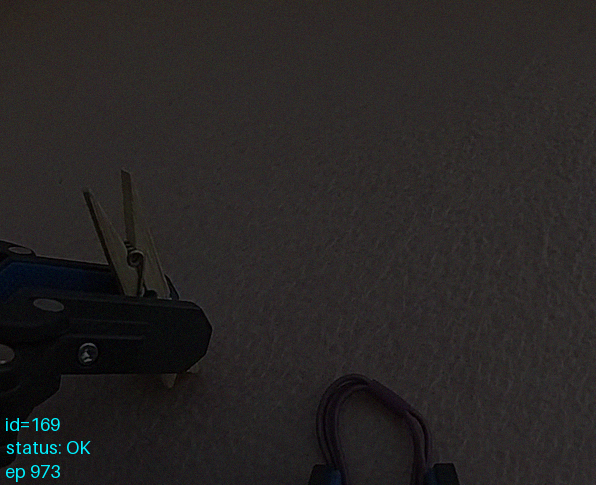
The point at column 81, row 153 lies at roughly 21.6 cm from the camera.
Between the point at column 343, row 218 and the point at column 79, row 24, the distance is 25.9 cm.
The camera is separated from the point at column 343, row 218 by 16.7 cm.
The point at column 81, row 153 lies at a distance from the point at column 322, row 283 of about 13.4 cm.
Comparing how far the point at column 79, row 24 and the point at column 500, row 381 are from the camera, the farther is the point at column 79, row 24.
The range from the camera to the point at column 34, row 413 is 14.6 cm.
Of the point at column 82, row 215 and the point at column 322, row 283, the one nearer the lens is the point at column 322, row 283.
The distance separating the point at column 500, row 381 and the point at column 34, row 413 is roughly 14.5 cm.
